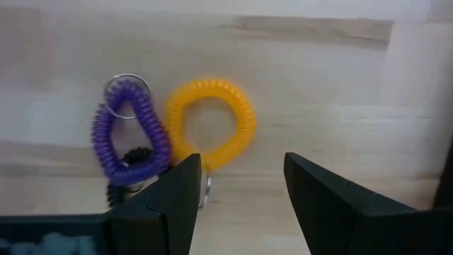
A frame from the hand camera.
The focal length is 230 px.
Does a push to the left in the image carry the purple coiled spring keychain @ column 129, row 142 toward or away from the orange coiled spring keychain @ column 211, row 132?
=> Away from
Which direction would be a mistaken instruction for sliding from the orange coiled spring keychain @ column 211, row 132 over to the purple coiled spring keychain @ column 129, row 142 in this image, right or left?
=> Right
